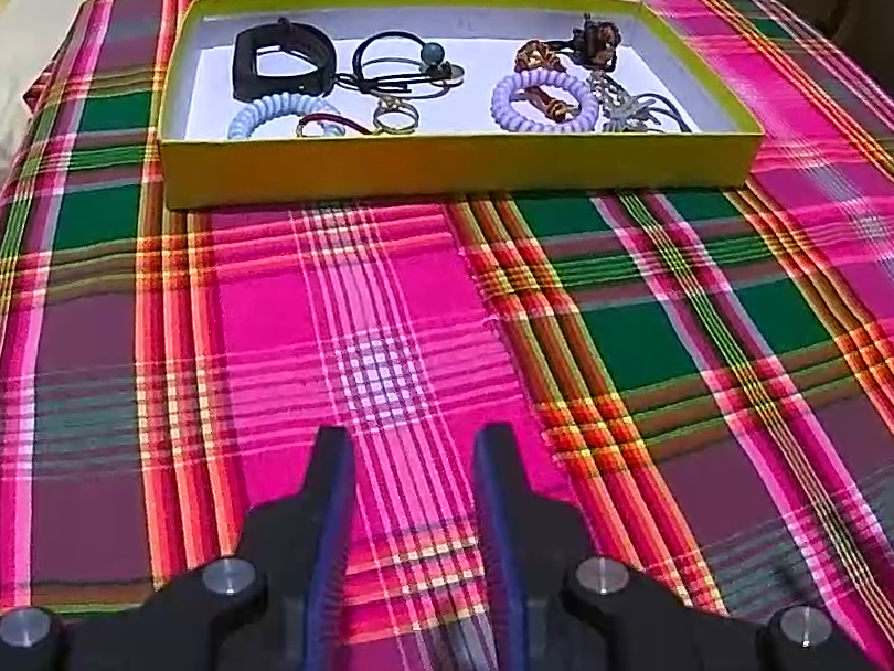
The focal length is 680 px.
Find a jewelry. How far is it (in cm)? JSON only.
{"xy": [276, 106], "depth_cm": 31.7}
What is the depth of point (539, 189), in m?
0.299
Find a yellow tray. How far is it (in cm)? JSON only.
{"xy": [460, 151], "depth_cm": 27.3}
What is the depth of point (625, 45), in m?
0.416
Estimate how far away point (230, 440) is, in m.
0.201
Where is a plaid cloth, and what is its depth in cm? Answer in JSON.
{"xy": [699, 365], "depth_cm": 23.8}
